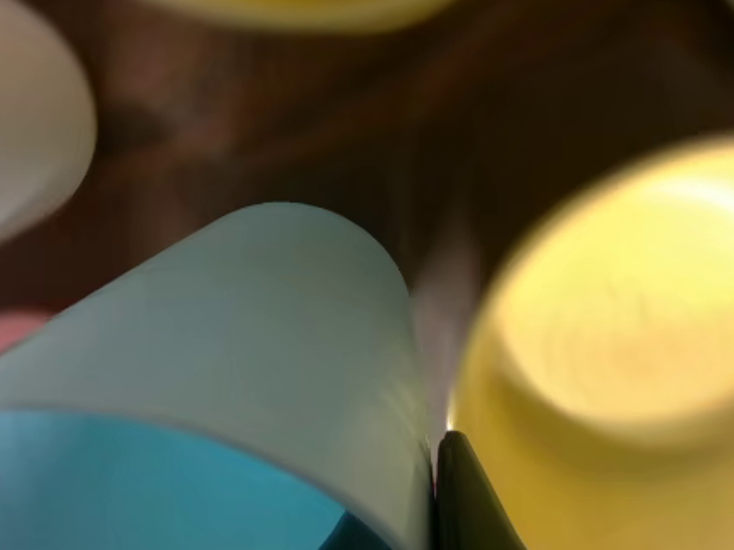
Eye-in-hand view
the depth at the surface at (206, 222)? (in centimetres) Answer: 15.4 centimetres from the camera.
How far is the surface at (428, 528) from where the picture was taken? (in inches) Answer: About 2.7 inches from the camera.
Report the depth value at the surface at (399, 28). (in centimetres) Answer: I'd say 13.5 centimetres.
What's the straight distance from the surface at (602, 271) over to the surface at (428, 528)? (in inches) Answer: Just about 4.0 inches.
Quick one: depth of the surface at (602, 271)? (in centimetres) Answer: 14.6 centimetres or so.
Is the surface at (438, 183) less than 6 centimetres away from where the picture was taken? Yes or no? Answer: no
